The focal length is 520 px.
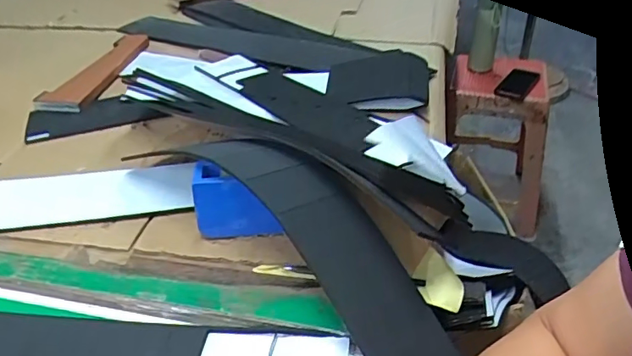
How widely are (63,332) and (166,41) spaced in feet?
2.381

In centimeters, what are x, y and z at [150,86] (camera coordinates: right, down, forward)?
(-24.9, -13.8, 77.7)

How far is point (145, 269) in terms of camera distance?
0.547 metres

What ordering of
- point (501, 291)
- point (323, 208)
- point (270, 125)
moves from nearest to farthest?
point (323, 208), point (270, 125), point (501, 291)

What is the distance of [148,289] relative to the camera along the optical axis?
525mm

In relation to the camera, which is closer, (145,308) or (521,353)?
(521,353)

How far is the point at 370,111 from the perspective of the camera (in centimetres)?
79.1

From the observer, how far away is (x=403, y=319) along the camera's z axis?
47.9cm

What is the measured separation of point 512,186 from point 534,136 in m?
0.462

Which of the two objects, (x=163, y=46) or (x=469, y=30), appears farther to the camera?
(x=469, y=30)

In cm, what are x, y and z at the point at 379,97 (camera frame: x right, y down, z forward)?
(9.8, -12.5, 79.7)

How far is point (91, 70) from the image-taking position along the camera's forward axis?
3.133ft

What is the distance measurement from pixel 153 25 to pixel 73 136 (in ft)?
1.271

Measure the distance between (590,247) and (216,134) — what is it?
4.047 ft

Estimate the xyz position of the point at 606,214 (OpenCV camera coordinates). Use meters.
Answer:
(0.890, 0.113, 1.588)

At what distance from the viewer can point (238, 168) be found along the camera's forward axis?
1.648ft

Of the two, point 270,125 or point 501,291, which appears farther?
point 501,291

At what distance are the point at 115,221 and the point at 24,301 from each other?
124mm

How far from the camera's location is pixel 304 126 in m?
0.686

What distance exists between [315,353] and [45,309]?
27.1 centimetres

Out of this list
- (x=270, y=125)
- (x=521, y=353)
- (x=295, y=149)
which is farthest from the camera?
(x=270, y=125)

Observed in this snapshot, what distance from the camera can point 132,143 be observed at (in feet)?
2.365

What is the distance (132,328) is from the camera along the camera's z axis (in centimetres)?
48.9
